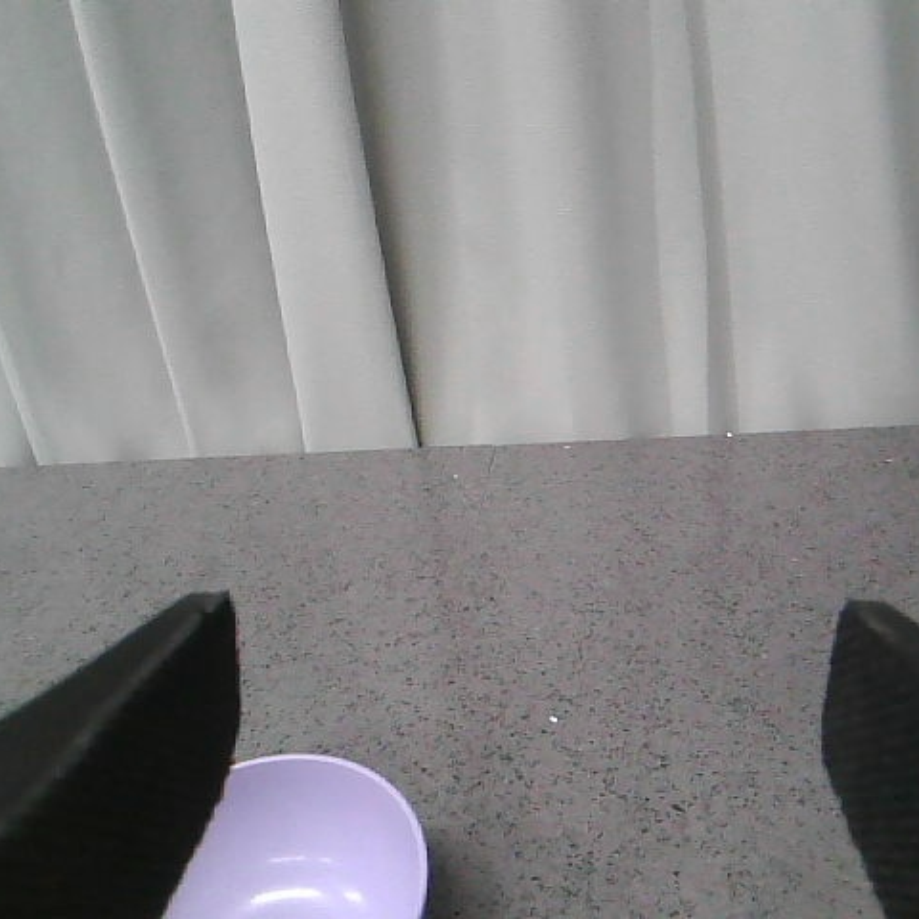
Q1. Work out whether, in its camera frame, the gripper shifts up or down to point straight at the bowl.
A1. Move down in the image.

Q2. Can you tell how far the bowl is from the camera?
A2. I'd say 40 centimetres.

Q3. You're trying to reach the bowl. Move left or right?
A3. I'm going with left.

